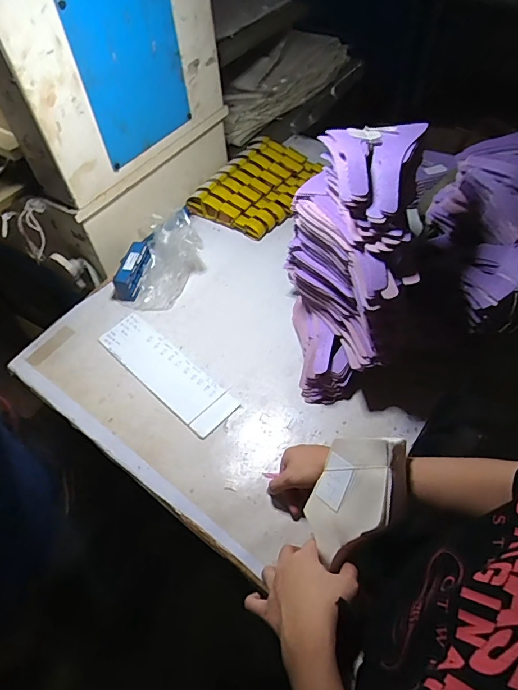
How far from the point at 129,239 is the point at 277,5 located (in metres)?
1.050

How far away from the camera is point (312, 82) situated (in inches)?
60.78

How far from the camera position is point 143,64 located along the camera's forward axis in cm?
84.3

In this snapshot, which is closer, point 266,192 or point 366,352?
point 366,352

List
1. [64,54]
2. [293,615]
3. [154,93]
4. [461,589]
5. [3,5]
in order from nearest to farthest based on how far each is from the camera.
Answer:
[461,589] → [293,615] → [3,5] → [64,54] → [154,93]

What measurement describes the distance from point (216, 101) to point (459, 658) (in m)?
1.097

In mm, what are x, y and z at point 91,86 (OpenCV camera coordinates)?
(-301, -466, 790)

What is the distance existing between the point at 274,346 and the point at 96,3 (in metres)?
0.644

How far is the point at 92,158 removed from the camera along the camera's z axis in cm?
82.9

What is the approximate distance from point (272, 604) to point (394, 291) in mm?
416

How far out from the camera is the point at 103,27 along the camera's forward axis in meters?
0.742

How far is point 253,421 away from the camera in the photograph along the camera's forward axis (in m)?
0.762

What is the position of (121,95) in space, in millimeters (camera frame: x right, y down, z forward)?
(-264, -479, 840)

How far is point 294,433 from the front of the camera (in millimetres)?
744

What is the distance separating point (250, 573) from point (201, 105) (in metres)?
0.952

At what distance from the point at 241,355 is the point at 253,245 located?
1.041ft

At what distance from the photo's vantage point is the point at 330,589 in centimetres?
45.4

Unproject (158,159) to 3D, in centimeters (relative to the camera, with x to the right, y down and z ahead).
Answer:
(-21.6, -40.1, 94.5)

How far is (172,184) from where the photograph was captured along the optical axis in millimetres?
990

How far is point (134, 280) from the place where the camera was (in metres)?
0.946

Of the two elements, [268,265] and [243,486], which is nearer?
[243,486]

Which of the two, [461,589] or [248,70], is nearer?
[461,589]

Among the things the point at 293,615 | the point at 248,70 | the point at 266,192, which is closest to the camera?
the point at 293,615
